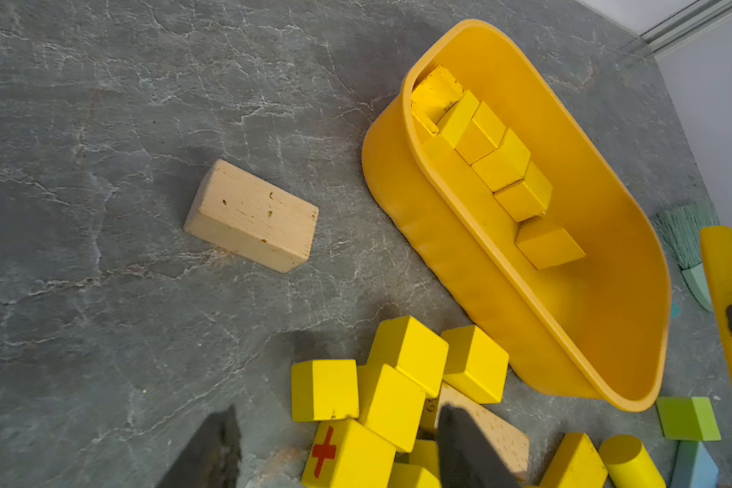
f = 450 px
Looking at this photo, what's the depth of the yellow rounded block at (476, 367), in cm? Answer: 25.9 cm
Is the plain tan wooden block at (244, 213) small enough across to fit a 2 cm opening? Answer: nope
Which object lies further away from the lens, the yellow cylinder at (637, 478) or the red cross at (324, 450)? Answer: the yellow cylinder
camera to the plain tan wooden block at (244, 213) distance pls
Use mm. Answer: 219 mm
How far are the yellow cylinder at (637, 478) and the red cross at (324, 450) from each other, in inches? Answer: 9.4 in
